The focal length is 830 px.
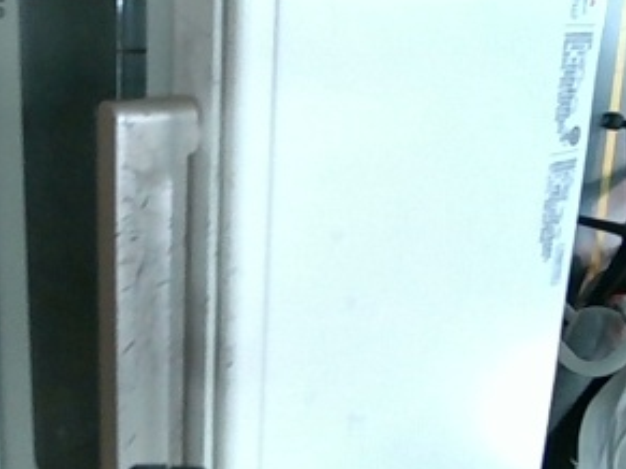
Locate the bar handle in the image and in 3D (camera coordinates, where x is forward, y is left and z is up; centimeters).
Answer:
[140,308], at (23.4, 4.9, -2.1)

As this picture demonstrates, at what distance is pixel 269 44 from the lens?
224 mm

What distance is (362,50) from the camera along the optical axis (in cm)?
24.9

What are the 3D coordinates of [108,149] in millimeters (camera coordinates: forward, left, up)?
(218, 55, 23)

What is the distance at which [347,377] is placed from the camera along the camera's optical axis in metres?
0.281

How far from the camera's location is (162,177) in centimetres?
22.7

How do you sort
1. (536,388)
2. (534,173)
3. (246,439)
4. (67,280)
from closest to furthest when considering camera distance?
(246,439)
(67,280)
(534,173)
(536,388)

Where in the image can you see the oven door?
(89, 214)

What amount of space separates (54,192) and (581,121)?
218 millimetres

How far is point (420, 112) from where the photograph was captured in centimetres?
27.6

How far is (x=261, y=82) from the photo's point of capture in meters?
0.224

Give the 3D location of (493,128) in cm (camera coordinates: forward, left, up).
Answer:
(31.0, -6.5, 3.9)

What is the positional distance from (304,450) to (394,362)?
0.154ft

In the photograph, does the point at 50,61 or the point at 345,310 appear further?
the point at 50,61

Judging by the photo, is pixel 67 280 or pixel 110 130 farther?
pixel 67 280

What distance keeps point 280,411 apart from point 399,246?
2.71 inches

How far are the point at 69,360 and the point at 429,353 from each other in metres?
0.140

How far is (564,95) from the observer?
1.123 feet

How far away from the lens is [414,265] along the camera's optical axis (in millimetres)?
293
